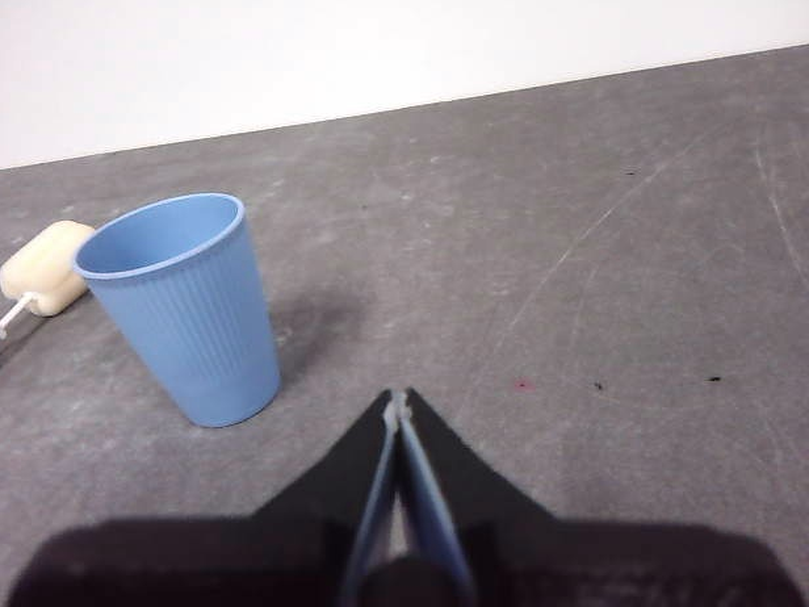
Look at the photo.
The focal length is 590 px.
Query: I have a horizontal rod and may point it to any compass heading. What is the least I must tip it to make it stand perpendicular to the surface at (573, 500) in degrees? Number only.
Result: 90
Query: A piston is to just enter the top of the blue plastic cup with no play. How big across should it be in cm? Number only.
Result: 7.3
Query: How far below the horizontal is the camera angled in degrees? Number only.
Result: 34
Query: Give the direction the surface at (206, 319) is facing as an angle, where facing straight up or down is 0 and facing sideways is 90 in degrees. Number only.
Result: 85
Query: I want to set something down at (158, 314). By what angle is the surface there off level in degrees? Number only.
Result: 84
